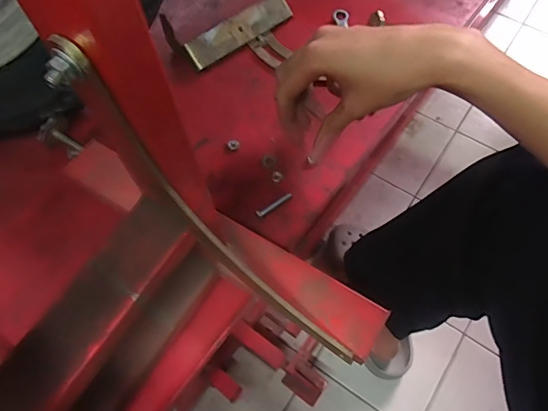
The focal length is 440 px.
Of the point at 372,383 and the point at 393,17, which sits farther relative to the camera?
the point at 372,383

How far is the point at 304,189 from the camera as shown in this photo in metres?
0.399

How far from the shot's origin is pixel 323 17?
492 mm

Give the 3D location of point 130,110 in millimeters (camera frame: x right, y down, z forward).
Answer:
(-57, -38, 175)

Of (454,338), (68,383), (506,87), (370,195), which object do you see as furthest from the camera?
(370,195)

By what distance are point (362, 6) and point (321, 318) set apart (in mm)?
358

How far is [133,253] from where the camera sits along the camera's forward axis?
9.96 inches

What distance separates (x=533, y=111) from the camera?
289 millimetres

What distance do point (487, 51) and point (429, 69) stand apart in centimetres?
3.8

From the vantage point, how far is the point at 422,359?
30.26 inches

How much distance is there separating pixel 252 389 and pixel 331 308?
0.533m

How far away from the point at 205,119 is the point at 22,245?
20.1 cm

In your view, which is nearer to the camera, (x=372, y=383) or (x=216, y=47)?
(x=216, y=47)

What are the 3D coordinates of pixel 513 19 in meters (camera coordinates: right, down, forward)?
(0.634, -0.494, 1.171)

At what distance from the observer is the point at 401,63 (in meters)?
0.307

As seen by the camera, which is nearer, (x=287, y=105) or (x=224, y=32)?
(x=287, y=105)

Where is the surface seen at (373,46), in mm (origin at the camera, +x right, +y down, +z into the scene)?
(70, -113, 312)

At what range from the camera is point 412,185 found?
3.106ft

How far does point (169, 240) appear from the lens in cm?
25.5

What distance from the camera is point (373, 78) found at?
320 mm

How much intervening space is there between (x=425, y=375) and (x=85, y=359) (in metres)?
0.677

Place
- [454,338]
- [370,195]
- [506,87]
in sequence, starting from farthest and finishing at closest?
[370,195] > [454,338] > [506,87]

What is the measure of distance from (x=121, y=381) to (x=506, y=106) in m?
0.319
